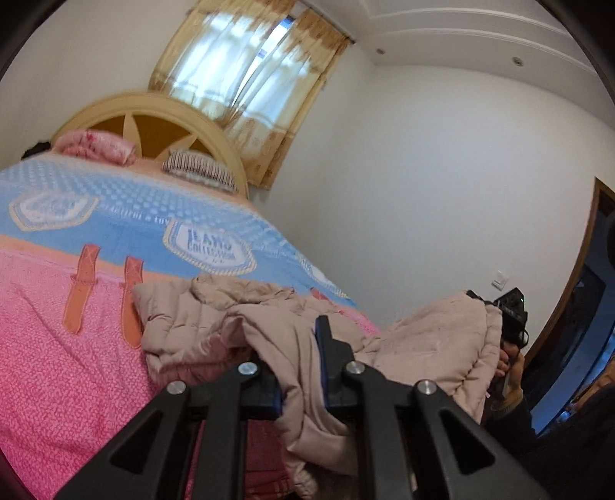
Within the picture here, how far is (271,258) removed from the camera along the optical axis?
91.3 cm

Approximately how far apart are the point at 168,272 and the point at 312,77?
218.8 cm

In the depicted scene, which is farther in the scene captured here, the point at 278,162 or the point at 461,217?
the point at 278,162

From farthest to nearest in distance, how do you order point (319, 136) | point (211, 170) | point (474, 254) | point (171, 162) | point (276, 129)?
point (319, 136) → point (276, 129) → point (211, 170) → point (171, 162) → point (474, 254)

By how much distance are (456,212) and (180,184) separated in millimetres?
1777

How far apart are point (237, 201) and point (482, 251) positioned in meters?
1.68

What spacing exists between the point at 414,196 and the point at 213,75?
186.0 cm

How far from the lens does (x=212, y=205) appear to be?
1185mm

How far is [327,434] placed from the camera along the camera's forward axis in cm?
6.7

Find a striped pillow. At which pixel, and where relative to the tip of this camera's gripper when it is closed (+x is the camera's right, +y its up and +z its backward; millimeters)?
[196,173], offset (-746, 669, -1351)

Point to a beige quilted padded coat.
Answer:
[215, 319]

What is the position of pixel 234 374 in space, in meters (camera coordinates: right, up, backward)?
(-0.024, -0.040, -0.075)

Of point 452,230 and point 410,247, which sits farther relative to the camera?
point 410,247

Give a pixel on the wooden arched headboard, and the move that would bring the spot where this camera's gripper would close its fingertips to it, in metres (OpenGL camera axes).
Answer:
(161,115), offset (-1.064, 1.159, -1.175)

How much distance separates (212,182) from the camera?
1.55 metres

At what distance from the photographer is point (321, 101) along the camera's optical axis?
1.95m

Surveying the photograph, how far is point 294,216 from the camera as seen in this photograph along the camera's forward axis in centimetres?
247.9

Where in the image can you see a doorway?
(577, 307)

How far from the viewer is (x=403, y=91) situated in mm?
1619

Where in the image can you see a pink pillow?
(96, 146)

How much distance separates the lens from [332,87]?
190.9cm

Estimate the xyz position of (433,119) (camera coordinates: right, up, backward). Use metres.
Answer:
(1.071, 1.145, -1.408)
